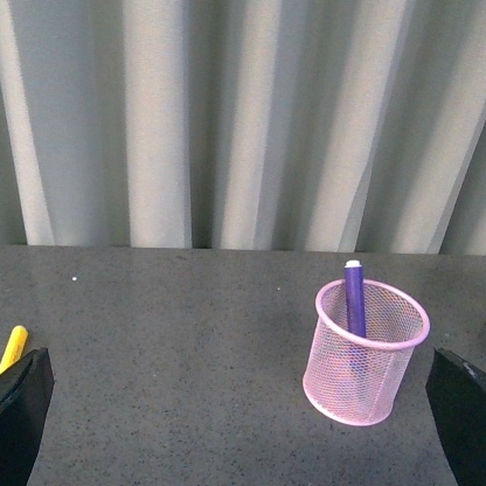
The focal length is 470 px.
1. Tell me which is closer to the gripper: the pink cup or the yellow marker. Format: JSON
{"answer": "pink cup"}
